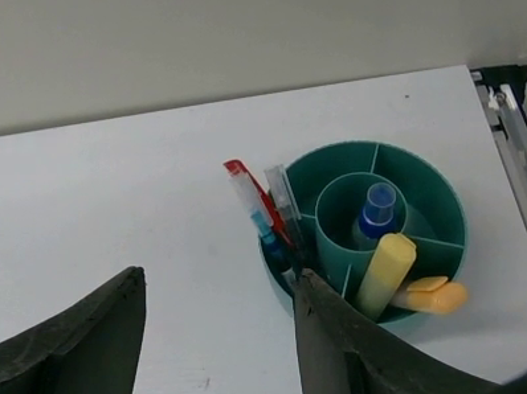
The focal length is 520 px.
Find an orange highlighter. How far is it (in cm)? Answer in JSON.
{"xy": [433, 295], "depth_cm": 31.4}
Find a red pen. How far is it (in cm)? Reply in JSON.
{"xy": [242, 184], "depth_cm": 37.6}
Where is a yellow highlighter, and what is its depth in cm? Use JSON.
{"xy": [387, 274], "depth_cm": 33.0}
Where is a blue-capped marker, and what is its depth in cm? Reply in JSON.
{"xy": [379, 209], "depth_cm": 31.6}
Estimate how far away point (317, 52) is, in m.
0.511
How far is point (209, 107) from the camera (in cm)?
56.7
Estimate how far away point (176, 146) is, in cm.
55.2
